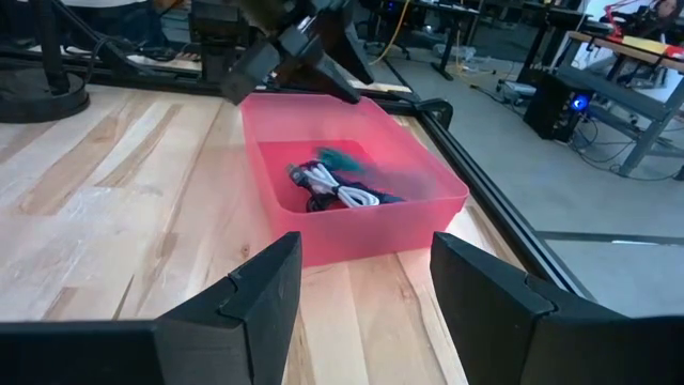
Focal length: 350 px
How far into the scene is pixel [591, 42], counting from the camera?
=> 3.05 meters
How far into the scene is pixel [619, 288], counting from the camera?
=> 1.57 meters
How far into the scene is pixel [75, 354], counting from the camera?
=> 0.03 meters
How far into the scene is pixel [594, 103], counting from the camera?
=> 3.10 meters
